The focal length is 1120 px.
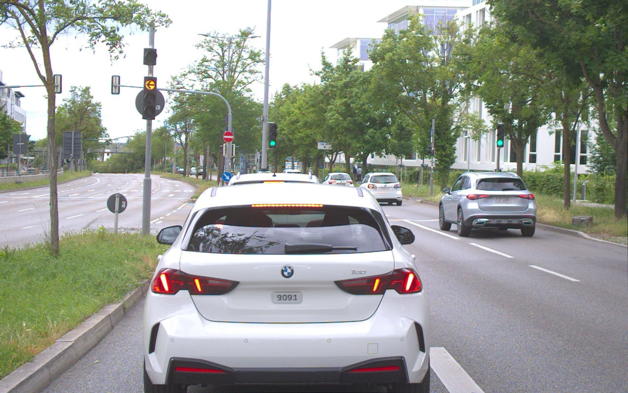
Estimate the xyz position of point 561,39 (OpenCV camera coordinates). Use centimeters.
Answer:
(724, -442, 3249)

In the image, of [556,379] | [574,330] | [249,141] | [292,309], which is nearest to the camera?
[292,309]

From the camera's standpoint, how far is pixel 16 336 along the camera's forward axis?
879 centimetres

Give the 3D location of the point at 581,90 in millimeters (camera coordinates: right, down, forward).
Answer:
(8352, -3149, 34753)

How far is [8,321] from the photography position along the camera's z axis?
389 inches

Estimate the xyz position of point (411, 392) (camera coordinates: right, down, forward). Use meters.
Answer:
(0.60, 1.18, 6.66)

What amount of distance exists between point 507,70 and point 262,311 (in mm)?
33181

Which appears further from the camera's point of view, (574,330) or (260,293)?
(574,330)

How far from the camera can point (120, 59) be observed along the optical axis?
1513cm

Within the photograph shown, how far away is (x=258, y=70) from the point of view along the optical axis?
76947 mm

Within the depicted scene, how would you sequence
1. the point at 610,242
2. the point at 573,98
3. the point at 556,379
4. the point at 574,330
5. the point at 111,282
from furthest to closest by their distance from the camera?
the point at 573,98 > the point at 610,242 > the point at 111,282 > the point at 574,330 > the point at 556,379

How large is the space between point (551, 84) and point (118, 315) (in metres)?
31.8

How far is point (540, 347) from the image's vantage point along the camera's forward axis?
10.1m

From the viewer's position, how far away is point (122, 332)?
11.1m

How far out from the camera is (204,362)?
6698 millimetres

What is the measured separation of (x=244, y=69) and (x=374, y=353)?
70119 mm

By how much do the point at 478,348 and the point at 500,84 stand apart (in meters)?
29.0

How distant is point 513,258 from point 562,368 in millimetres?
12262

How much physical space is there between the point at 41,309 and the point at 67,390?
2687mm

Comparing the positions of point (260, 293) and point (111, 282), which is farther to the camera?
point (111, 282)

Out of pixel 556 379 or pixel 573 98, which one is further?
pixel 573 98

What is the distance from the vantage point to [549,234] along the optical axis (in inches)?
1085

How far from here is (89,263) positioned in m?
15.4
